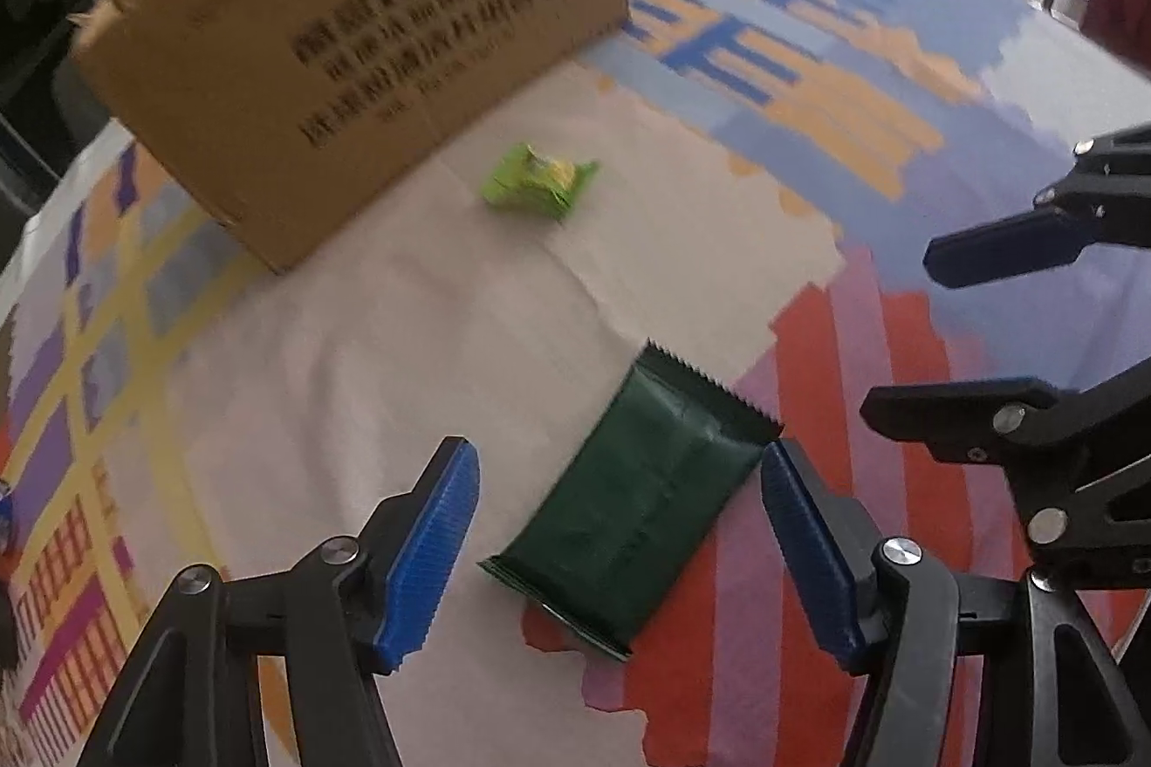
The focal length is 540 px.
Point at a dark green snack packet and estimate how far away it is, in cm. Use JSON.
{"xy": [640, 506], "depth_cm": 14.5}
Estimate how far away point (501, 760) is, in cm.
11.9
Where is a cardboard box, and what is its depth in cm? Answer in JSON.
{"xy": [365, 39], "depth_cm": 16.5}
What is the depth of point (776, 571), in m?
0.139
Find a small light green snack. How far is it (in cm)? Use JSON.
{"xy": [539, 179], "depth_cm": 19.6}
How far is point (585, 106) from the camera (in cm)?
23.4
